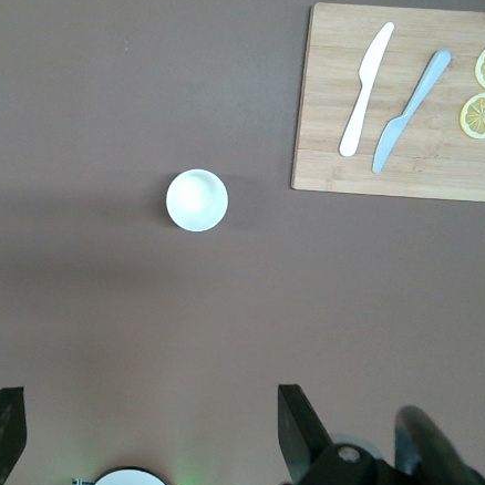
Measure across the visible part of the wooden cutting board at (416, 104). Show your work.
Real span ≈ 24.0 cm
Edge pixels: (411, 196), (422, 9)
Span in pixels = sqrt((422 - 411)^2 + (196 - 9)^2) = 187 px
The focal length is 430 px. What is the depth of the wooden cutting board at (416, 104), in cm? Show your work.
Depth = focal length * real span / span in pixels = 430 * 24.0 / 187 = 55.2 cm
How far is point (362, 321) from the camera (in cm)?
64.2
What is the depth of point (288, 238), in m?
0.618
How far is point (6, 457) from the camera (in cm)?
13.3
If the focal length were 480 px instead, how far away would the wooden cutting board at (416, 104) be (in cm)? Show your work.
Depth = focal length * real span / span in pixels = 480 * 24.0 / 187 = 61.6 cm
